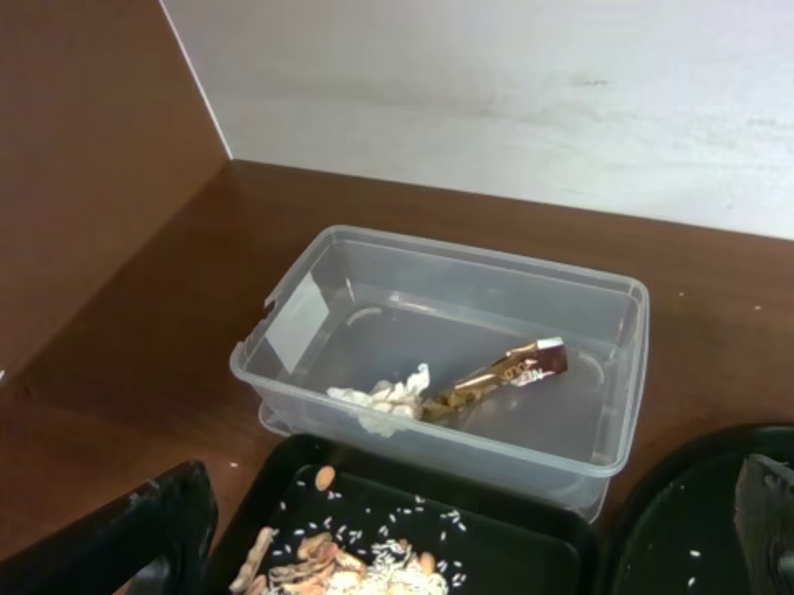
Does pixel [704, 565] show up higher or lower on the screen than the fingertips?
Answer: Lower
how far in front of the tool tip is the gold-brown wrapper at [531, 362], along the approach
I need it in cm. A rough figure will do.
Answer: 35 centimetres
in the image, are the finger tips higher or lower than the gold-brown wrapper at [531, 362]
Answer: Lower
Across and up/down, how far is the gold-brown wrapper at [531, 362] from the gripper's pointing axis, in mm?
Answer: Right: 49 millimetres / down: 201 millimetres
